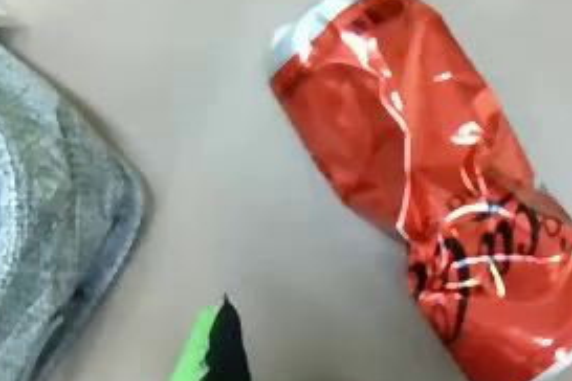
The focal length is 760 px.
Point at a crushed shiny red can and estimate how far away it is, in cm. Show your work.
Position in the image: (403, 124)
Endpoints: (318, 5), (568, 362)
Apparent size = √((568 - 318)² + (362 - 5)²) = 436 px
Real size ≈ 11.9 cm
Depth = focal length · real size / apparent size = 760 · 11.9 / 436 = 20.7 cm
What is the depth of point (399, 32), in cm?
21.1
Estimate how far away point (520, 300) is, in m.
0.189
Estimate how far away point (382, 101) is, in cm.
20.5
